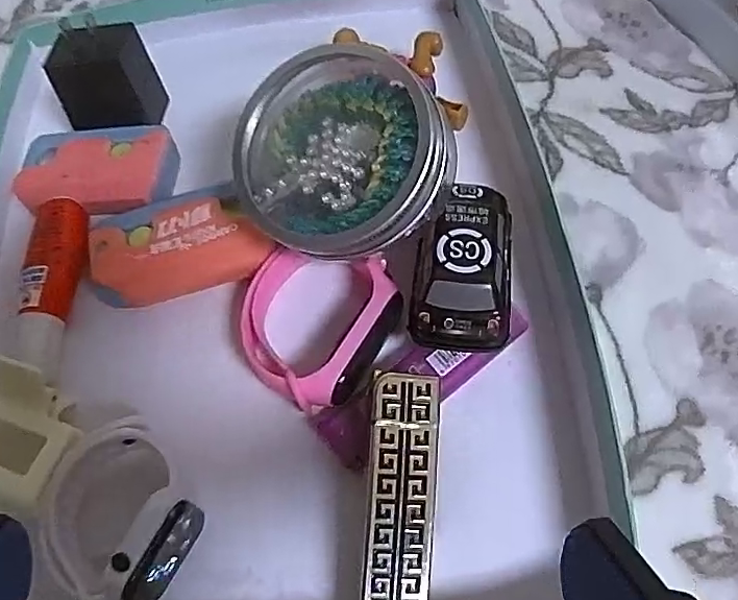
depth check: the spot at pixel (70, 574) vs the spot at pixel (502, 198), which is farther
the spot at pixel (502, 198)
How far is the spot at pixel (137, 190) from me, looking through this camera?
24.0 centimeters
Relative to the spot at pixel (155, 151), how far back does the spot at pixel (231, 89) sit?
4.4 centimeters
